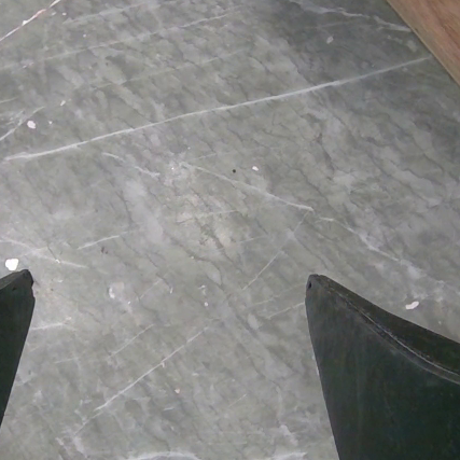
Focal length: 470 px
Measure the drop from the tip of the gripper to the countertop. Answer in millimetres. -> The tips are 156mm up.
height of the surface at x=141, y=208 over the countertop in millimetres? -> It's 0mm up.
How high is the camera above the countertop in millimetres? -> It's 302mm up.
